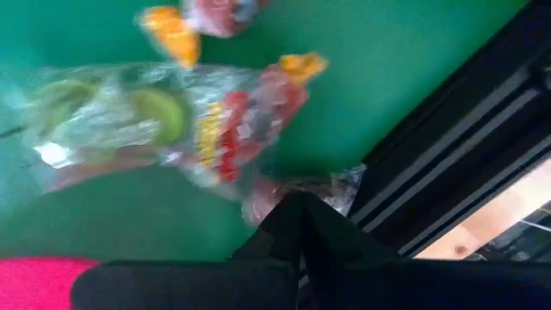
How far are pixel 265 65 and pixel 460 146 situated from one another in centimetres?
8.6

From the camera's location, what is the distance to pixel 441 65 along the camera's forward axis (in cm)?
10.3

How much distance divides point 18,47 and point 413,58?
11.7cm

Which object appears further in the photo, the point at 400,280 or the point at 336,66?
the point at 336,66

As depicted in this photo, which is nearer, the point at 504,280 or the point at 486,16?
the point at 504,280

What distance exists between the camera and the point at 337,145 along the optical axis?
112mm

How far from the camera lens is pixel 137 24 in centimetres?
7.2

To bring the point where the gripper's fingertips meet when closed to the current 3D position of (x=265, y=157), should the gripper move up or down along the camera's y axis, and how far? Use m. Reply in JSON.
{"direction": "up", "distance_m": 0.019}

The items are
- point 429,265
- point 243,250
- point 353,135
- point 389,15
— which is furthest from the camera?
point 353,135

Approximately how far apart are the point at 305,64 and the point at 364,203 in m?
0.063

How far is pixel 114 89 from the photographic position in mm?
80

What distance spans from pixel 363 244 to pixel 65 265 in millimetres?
120

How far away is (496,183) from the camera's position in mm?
120

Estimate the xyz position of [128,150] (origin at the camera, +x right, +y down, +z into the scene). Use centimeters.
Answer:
(-4.8, -0.2, 8.9)

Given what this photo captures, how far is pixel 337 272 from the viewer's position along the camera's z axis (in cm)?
6.2

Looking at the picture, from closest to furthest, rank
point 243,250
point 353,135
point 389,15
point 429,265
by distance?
point 429,265
point 243,250
point 389,15
point 353,135

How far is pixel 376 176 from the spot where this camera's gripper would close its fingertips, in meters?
0.034

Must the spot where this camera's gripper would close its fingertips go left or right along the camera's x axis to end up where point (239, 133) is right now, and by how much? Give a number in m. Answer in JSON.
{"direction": "left", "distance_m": 0.023}

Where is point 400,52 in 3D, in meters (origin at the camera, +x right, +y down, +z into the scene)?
(0.043, -0.036, 0.097)

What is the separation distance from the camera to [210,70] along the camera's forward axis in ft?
0.275

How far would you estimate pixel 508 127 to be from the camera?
112 mm

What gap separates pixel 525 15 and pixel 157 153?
0.444ft

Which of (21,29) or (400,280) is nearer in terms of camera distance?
(400,280)

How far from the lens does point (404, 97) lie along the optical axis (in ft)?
0.352

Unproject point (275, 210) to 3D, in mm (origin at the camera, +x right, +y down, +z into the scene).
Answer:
(0, 16, 86)

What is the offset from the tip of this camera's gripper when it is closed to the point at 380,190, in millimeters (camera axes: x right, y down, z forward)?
(33, -5, 6)

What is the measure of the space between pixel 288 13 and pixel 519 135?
0.111 meters
